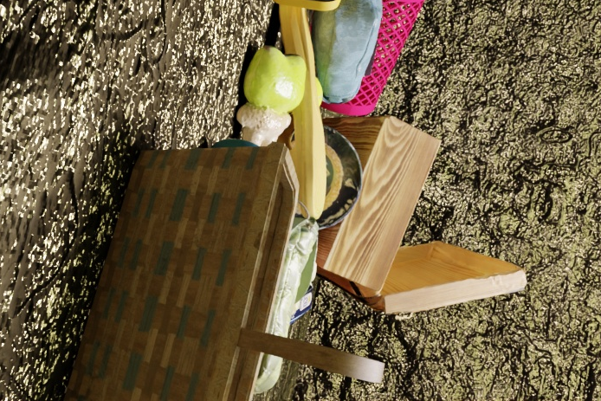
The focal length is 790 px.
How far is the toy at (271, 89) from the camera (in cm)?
84.8
